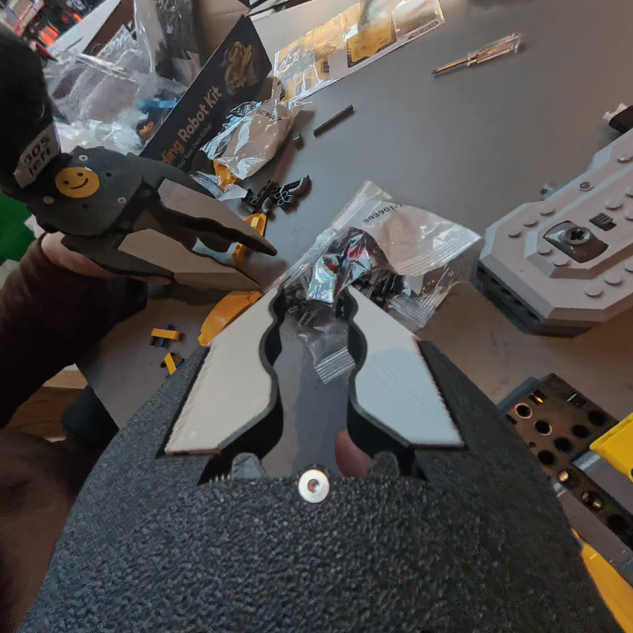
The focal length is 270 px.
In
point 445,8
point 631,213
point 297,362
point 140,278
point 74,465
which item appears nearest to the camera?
point 631,213

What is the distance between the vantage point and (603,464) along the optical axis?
0.304 feet

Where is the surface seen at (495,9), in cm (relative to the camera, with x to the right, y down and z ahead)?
(15.0, -25.8, 22.3)

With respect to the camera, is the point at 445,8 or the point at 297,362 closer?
the point at 297,362

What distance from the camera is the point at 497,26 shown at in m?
0.216

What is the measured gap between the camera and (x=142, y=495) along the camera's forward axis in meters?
0.054

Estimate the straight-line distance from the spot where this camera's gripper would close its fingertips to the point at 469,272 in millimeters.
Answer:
97

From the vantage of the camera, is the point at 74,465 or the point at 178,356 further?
the point at 74,465

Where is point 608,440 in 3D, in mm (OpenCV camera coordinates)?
(104, 44, 94)

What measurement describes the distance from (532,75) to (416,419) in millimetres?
263

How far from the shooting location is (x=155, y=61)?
379mm

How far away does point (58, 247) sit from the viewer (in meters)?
0.224

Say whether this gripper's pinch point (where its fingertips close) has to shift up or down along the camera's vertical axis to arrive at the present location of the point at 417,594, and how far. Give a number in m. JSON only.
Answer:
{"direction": "down", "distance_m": 0.055}

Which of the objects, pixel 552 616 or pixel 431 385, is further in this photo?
pixel 431 385

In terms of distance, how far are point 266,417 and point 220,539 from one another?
0.027 meters

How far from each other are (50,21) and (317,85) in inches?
187.25

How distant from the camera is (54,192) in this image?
0.182m

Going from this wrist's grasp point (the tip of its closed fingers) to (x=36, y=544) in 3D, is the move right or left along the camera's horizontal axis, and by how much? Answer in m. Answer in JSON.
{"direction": "left", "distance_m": 0.241}

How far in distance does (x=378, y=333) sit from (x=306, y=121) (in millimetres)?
286

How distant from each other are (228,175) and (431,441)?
1.065 feet

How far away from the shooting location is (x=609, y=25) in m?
0.176

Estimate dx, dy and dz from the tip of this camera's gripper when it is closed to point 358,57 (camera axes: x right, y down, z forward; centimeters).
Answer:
(4.5, -26.1, 12.9)

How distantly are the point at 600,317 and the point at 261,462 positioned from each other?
197 mm

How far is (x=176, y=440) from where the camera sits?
6.4 cm

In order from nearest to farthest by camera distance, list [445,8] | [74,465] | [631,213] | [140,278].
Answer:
[631,213]
[140,278]
[445,8]
[74,465]

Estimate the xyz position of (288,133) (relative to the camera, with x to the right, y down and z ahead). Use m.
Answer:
(-0.031, -0.203, 0.293)

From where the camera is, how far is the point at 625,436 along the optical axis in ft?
0.304
